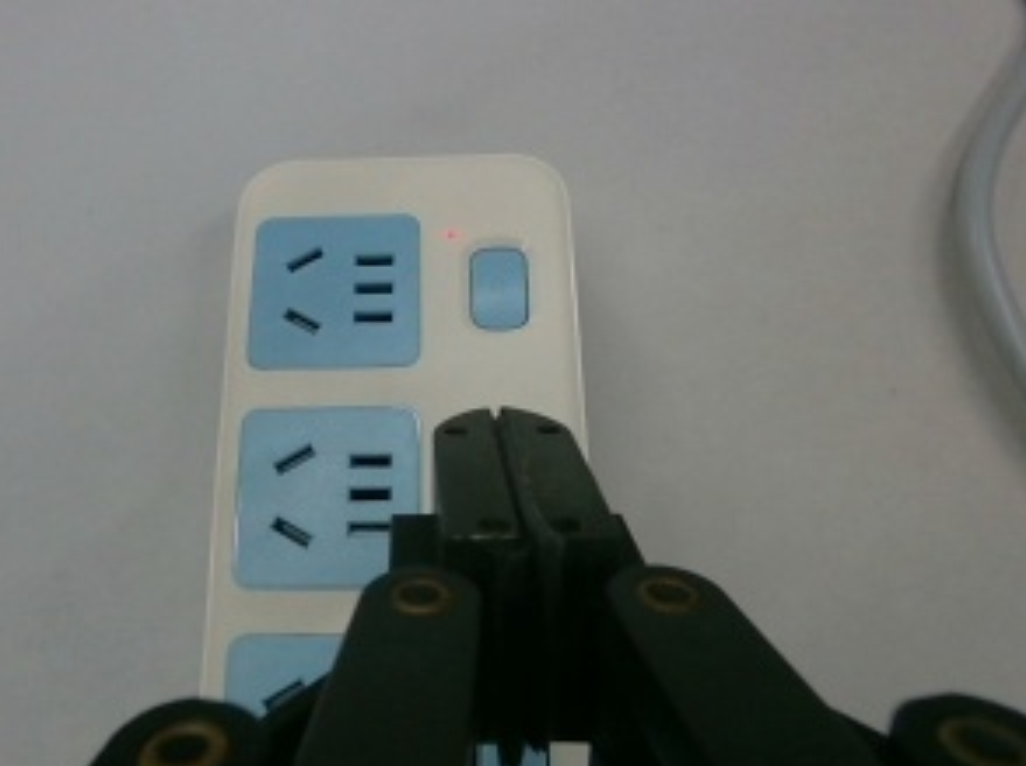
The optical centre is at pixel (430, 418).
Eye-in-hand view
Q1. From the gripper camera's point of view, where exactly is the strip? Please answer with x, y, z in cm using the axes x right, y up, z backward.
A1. (-0.8, 4.7, -16.0)

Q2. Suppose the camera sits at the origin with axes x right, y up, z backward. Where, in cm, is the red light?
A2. (0.4, 3.8, -15.7)

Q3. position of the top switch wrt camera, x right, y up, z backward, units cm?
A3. (1.4, 2.5, -15.2)

